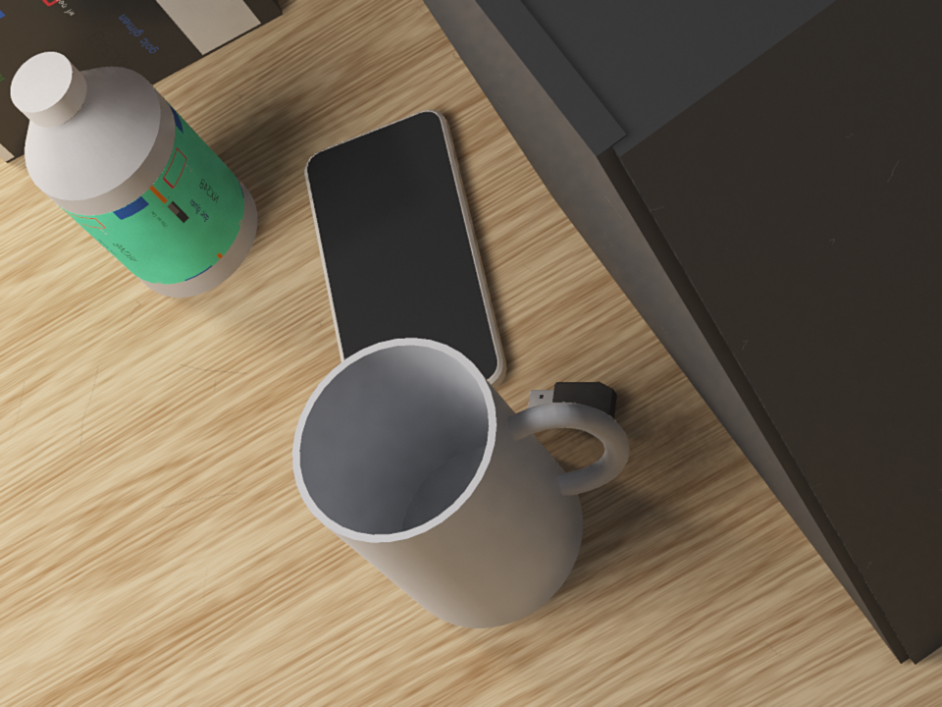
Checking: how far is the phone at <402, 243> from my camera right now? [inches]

38.3 in.

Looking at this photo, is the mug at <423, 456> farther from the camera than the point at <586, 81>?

Yep.

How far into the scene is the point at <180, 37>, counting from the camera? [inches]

41.4 in.

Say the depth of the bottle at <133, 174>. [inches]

36.4 in.

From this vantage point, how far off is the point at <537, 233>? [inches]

37.7 in.

